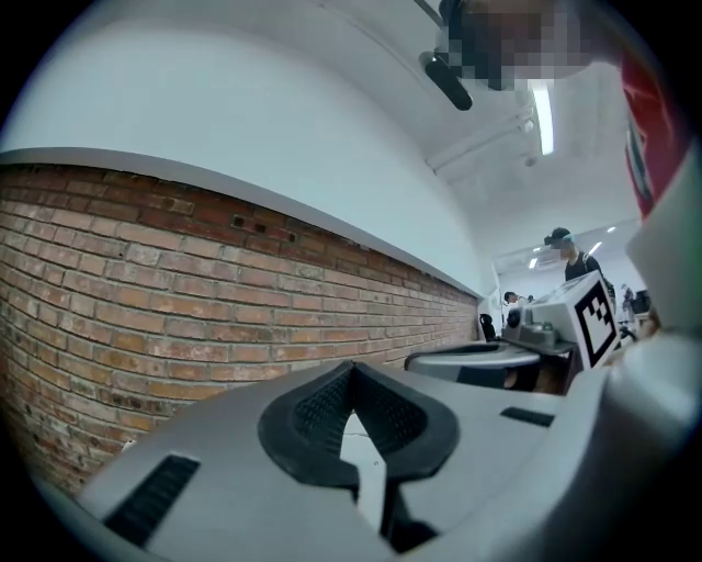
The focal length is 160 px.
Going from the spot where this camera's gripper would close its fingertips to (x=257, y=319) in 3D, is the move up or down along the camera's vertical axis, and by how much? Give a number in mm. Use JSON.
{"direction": "down", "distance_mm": 67}

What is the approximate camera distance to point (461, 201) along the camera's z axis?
2.528 meters

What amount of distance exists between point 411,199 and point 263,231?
96.5cm

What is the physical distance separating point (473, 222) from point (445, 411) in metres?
3.781

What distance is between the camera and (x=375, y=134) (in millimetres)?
941

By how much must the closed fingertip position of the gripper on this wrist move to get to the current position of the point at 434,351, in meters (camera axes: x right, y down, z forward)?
(0.076, 0.017, 0.037)

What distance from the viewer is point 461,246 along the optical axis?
1723 mm

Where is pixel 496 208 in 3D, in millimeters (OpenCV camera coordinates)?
(2847, -1427, 2462)

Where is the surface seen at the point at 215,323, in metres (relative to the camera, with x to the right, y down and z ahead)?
(-0.381, 0.120, 0.388)

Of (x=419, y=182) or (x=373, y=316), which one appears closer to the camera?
(x=373, y=316)

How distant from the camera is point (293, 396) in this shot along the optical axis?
0.060 meters

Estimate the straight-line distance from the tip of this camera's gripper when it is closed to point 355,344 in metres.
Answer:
0.616

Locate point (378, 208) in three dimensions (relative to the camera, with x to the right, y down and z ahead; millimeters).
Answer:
(137, -349, 747)

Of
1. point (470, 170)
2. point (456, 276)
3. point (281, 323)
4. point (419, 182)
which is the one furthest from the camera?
point (470, 170)

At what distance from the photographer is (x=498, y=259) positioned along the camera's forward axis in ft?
8.466

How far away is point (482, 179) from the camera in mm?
1997

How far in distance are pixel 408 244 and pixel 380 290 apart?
29.6cm

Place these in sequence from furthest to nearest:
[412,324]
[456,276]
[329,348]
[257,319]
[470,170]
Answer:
[470,170] → [456,276] → [412,324] → [329,348] → [257,319]

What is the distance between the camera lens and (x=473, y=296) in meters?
2.280

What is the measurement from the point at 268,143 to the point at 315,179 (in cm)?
21.0

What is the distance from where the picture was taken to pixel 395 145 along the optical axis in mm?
1124

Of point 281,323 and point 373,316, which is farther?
point 373,316

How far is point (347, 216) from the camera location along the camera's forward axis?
597 millimetres

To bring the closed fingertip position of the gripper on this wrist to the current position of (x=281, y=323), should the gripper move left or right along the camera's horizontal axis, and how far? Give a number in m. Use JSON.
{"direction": "left", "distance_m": 0.233}

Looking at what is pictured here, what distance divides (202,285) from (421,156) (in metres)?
2.252

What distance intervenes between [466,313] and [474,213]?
7.154 ft

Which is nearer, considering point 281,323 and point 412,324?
point 281,323
